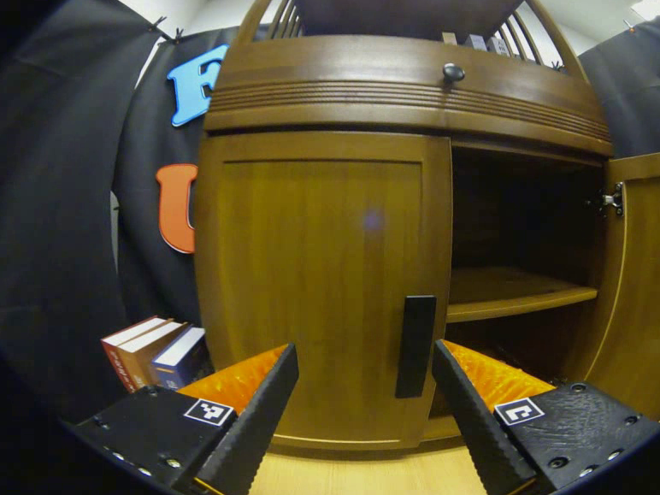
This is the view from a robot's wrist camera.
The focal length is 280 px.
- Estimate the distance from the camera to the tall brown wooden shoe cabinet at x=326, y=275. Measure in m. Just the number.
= 0.260
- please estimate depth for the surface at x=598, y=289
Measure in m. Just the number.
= 0.237
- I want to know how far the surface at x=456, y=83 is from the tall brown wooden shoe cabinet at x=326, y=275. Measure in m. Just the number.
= 0.271
